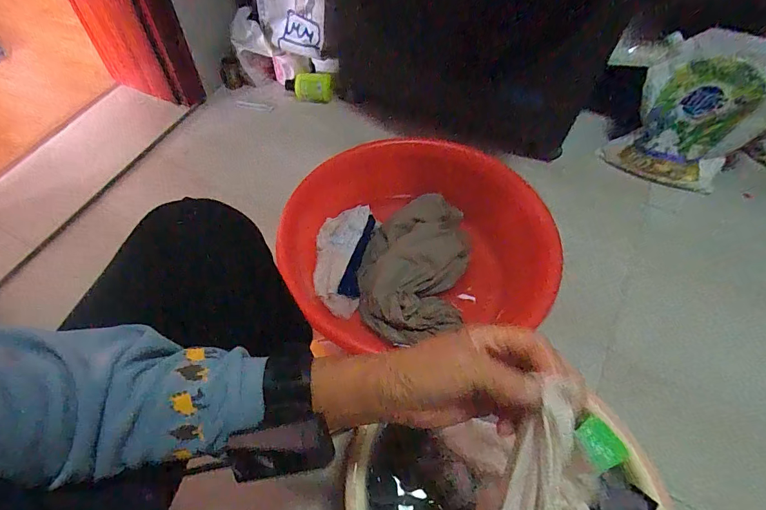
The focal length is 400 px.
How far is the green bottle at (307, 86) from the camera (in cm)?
118.5
